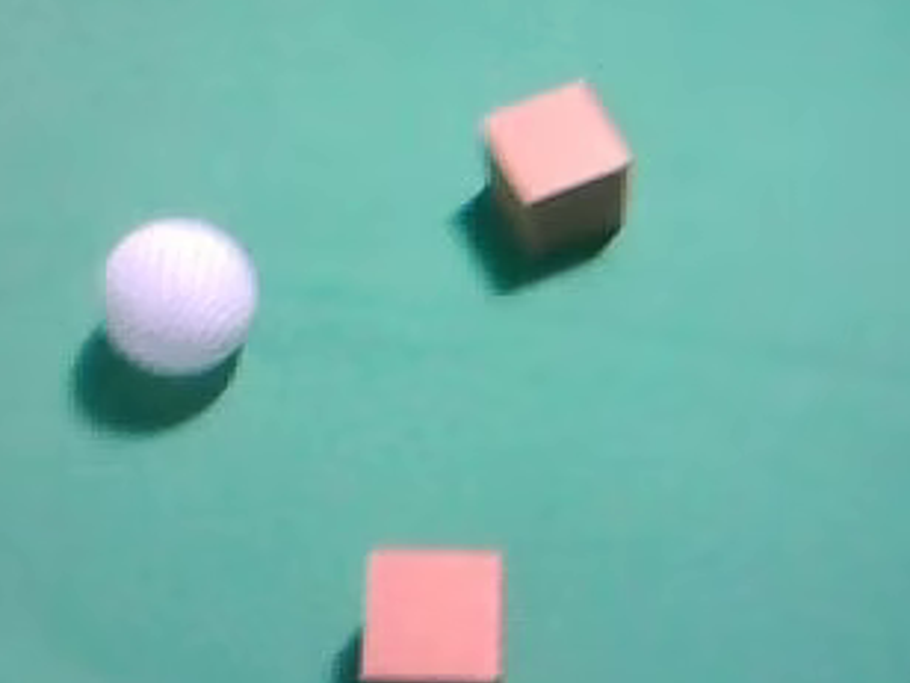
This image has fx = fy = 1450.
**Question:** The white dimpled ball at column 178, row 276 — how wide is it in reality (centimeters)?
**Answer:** 3.7

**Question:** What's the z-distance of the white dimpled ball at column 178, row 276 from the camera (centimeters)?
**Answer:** 36.7

